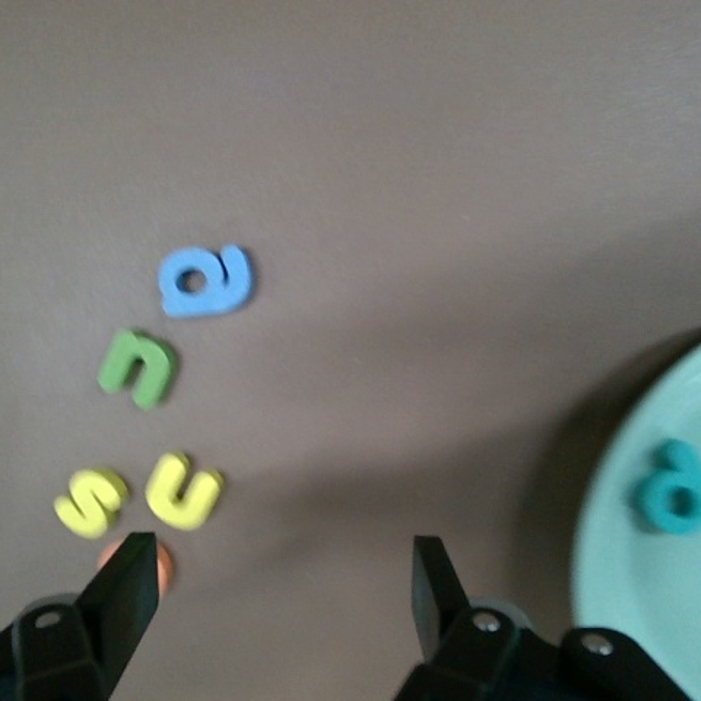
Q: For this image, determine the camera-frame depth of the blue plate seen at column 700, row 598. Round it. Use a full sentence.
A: Looking through the camera, the blue plate seen at column 700, row 598 is about 21 cm away.
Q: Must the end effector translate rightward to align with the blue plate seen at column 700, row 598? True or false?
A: true
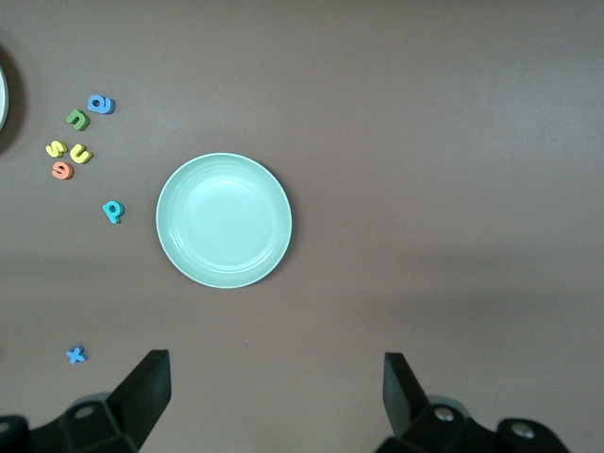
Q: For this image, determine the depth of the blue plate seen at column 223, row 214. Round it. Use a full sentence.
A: Looking through the camera, the blue plate seen at column 223, row 214 is about 54 cm away.
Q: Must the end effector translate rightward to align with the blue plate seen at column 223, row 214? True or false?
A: false
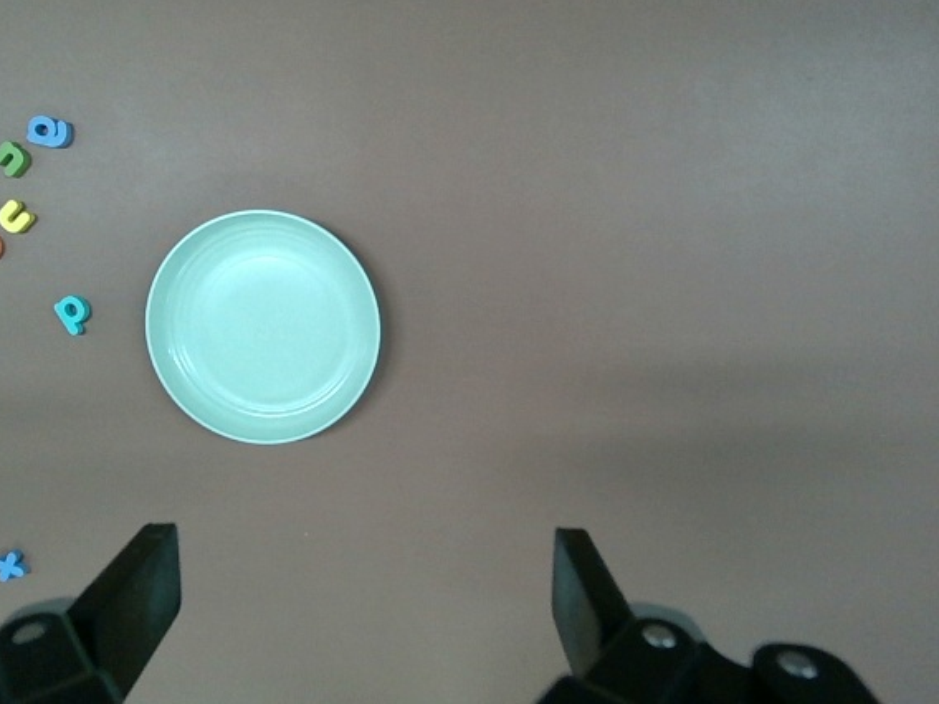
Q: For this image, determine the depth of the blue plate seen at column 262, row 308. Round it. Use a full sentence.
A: Looking through the camera, the blue plate seen at column 262, row 308 is about 55 cm away.
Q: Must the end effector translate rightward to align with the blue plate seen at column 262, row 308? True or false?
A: false
